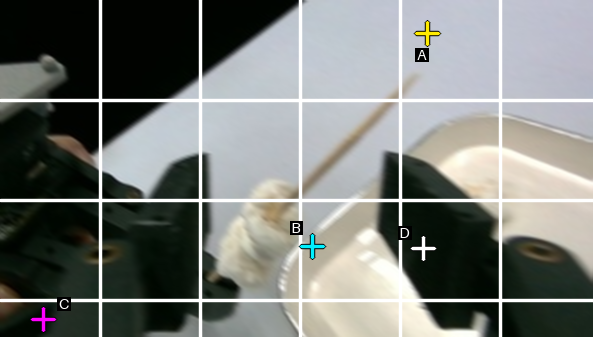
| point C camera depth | 0.062 meters |
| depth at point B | 0.206 meters |
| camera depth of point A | 0.330 meters |
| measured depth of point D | 0.083 meters |
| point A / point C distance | 0.337 meters |
